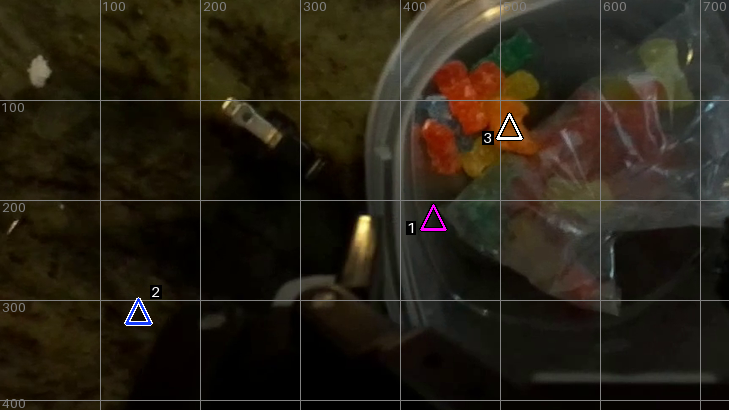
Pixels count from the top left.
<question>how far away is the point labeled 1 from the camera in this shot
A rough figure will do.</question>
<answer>10 inches</answer>
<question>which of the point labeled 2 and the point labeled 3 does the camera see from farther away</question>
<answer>the point labeled 2</answer>
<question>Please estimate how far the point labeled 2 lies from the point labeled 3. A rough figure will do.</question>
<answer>7 inches</answer>
